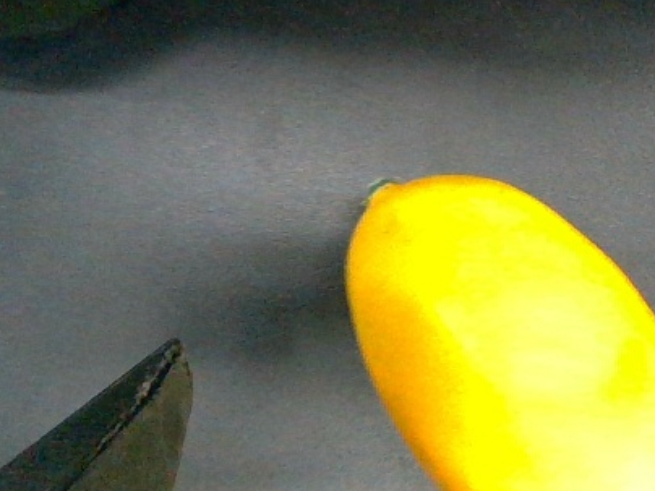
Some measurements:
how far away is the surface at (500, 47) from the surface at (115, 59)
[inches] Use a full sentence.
The surface at (500, 47) lies at a distance from the surface at (115, 59) of about 3.9 inches.

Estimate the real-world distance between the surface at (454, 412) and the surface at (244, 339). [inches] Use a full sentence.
The segment joining the surface at (454, 412) and the surface at (244, 339) has a length of 3.1 inches.

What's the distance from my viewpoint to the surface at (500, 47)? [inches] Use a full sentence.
Judging by eye, the surface at (500, 47) is 6.6 inches from the camera.

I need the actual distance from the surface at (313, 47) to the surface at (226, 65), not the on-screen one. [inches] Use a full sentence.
The actual distance between the surface at (313, 47) and the surface at (226, 65) is close to 0.9 inches.

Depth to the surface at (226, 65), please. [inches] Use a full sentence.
From where the picture was taken, the surface at (226, 65) is about 6.6 inches away.

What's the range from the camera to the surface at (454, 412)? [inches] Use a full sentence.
The z-distance from the camera to the surface at (454, 412) is 4.1 inches.

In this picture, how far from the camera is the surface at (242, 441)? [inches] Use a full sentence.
From where the picture was taken, the surface at (242, 441) is about 6.9 inches away.

